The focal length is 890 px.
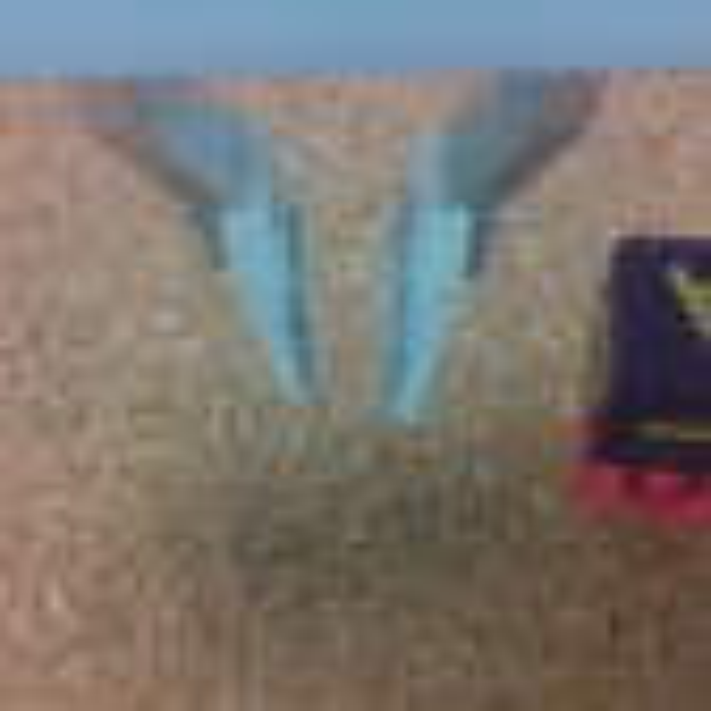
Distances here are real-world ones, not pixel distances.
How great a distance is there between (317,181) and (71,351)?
0.093 meters

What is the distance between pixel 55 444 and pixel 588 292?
15.6cm

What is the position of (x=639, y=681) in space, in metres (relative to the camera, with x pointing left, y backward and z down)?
(-0.062, -0.202, 0.073)

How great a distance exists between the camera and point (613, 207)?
0.900 feet

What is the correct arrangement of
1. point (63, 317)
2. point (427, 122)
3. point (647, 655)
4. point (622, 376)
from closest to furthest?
point (622, 376)
point (647, 655)
point (63, 317)
point (427, 122)

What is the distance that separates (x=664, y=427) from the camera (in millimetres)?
175

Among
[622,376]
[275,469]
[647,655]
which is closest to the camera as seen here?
[622,376]

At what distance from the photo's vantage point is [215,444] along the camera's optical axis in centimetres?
24.1

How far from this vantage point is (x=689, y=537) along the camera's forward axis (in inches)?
8.61

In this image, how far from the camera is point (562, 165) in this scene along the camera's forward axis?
0.934ft

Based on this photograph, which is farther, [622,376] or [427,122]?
[427,122]

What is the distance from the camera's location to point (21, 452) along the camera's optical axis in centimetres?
24.4

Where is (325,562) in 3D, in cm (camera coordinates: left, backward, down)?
(0.9, -22.1, 5.1)

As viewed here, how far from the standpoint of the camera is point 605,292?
18.6cm

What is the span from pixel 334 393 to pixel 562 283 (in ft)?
0.246

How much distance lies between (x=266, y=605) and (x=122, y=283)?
0.112m

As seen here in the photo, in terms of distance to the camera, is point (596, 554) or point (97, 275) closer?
point (596, 554)

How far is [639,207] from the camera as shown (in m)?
0.273

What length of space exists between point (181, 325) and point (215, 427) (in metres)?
0.037

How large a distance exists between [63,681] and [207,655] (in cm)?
3.4

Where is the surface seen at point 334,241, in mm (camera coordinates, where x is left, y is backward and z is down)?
(9, -275, -36)

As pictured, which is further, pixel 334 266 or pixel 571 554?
pixel 334 266

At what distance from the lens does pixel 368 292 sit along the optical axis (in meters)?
0.264
